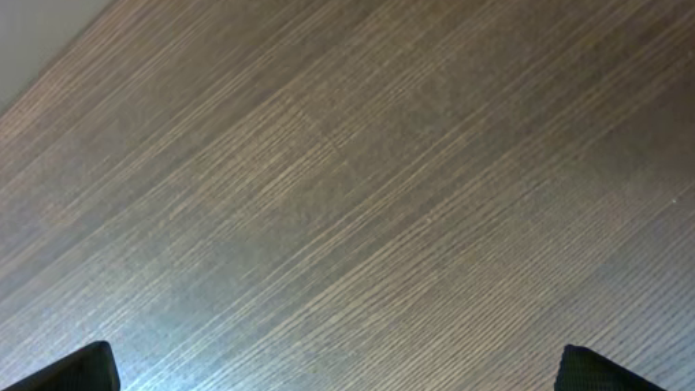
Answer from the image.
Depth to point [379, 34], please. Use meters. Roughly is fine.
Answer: Around 0.28 meters.
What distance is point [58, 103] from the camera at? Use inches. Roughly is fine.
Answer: Estimated at 12 inches.
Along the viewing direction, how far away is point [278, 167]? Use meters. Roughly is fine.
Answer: I'd estimate 0.28 meters.
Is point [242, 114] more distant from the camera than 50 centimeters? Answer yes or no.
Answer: No.
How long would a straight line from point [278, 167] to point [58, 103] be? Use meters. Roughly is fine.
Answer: It's about 0.17 meters.
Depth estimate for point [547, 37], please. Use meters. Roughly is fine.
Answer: 0.27 meters from the camera.
